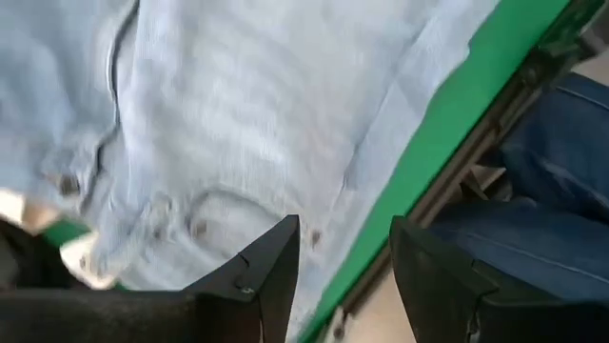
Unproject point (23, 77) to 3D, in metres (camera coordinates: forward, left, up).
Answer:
(0.252, 0.235, 0.080)

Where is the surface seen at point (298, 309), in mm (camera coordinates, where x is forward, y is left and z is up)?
(280, 8, -122)

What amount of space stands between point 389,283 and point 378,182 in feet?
0.319

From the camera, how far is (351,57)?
0.268 meters

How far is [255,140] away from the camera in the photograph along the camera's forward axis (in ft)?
0.888

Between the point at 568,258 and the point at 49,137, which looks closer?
the point at 49,137

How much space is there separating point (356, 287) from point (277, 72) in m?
0.207

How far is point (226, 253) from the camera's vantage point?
0.899 feet

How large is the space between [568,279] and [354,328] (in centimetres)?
36.8

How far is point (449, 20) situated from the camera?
0.254 metres

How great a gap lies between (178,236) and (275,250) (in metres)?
0.225

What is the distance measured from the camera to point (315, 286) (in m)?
0.281

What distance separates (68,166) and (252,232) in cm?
16.5

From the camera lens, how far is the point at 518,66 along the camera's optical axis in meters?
0.293

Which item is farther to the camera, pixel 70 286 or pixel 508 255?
pixel 508 255

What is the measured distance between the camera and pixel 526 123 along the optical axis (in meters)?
0.509

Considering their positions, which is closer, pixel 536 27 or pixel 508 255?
pixel 536 27

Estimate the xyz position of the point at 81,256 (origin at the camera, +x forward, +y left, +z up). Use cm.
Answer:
(26.0, 19.3, -7.0)

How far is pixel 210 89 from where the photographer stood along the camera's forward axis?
26.4cm

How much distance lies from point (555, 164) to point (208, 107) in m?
0.544

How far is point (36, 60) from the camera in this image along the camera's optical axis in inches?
9.95
